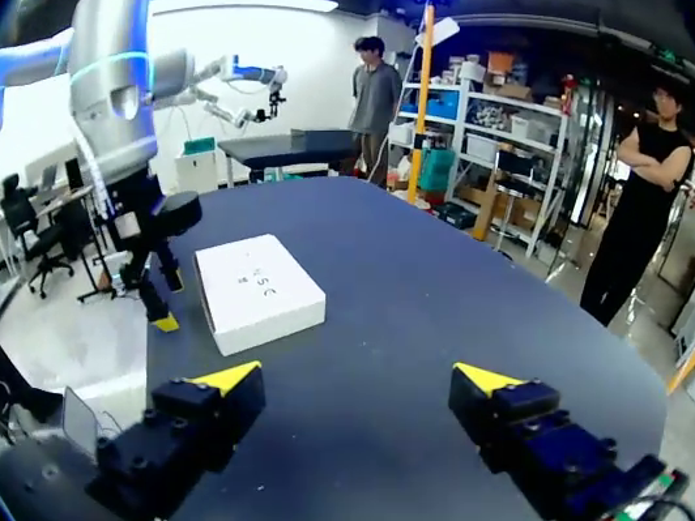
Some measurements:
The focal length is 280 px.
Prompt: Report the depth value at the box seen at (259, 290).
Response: I'd estimate 35.3 centimetres.

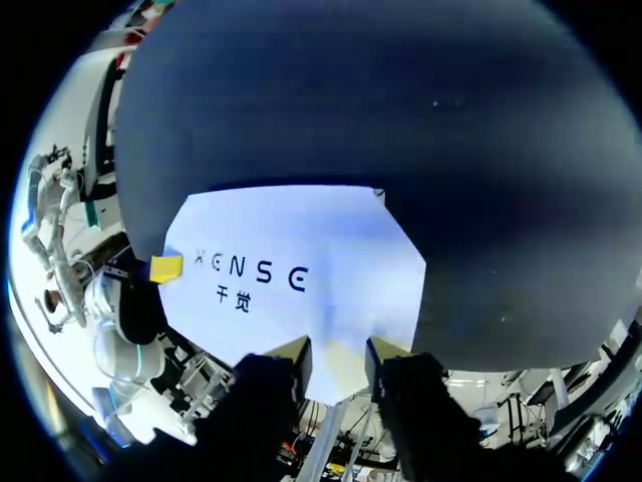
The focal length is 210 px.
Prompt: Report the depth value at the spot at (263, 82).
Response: I'd estimate 13.9 centimetres.

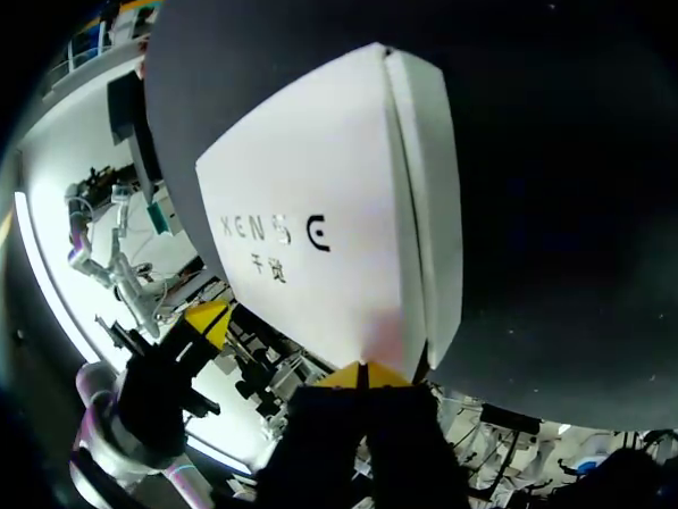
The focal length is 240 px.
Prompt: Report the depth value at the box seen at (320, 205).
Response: I'd estimate 8.4 centimetres.

